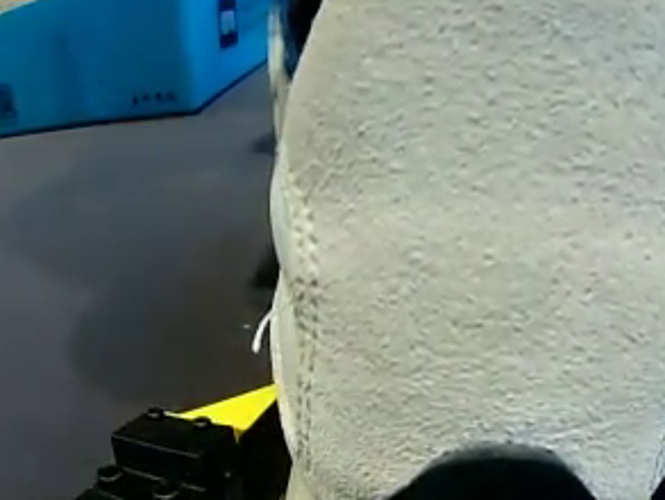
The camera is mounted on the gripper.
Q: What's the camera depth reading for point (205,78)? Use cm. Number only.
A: 43.7
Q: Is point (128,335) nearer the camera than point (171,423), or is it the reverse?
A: point (171,423)
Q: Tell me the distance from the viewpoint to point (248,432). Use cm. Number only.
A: 8.7
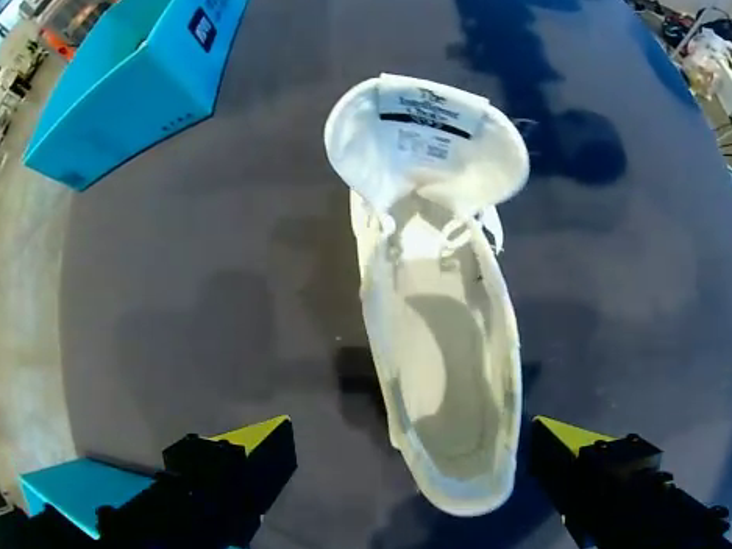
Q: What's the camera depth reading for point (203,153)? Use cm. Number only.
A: 32.7
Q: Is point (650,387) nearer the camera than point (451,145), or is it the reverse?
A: point (451,145)
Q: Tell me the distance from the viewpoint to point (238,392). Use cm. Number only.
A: 26.7
